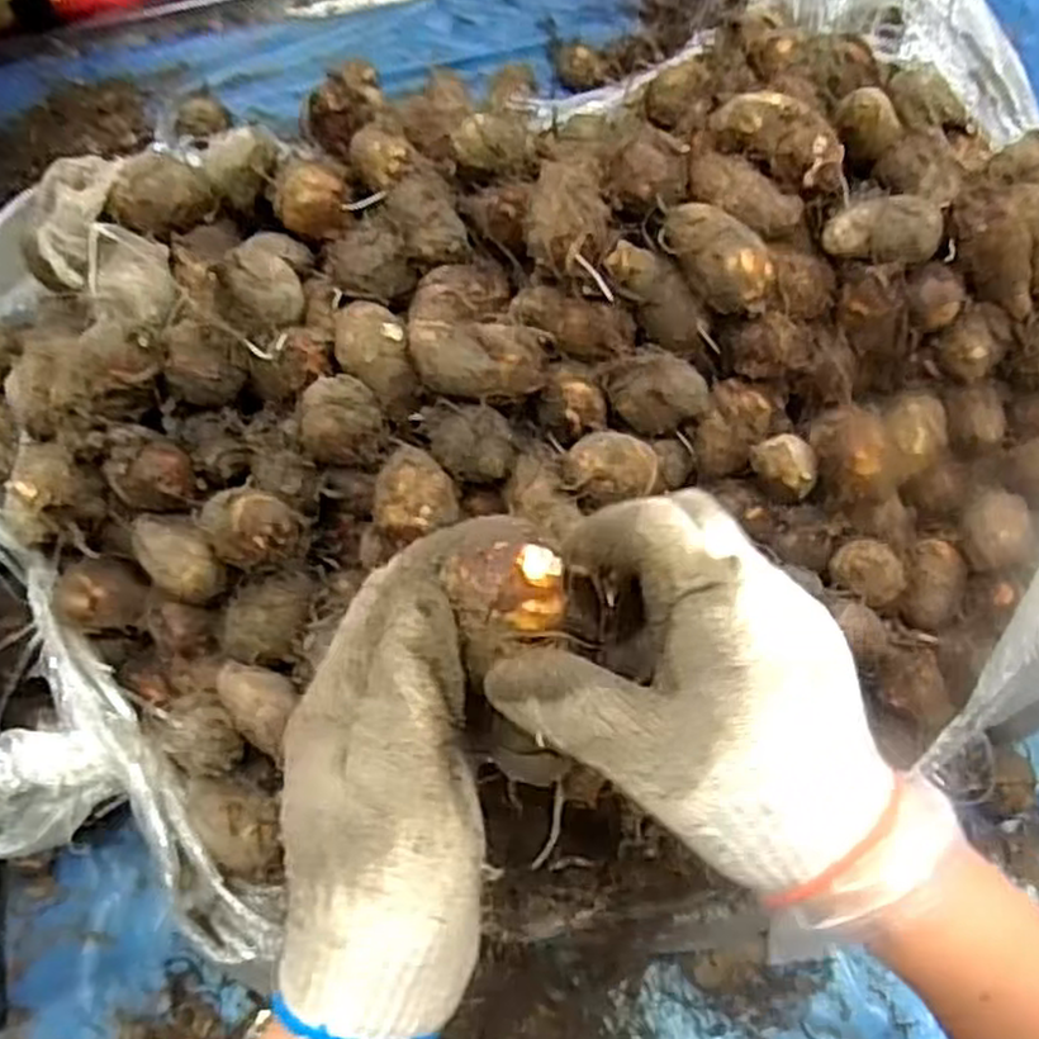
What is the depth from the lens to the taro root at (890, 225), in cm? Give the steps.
Edges: (822, 230), (944, 229)
True size across the view: about 6.1 cm
Size in the image = sqrt((944 - 822)^2 + (230 - 229)^2) = 122 px
Focal length: about 930 px
Distance from the camera = focal length * true size / size in the image = 930 * 6.1 / 122 = 46.5 cm
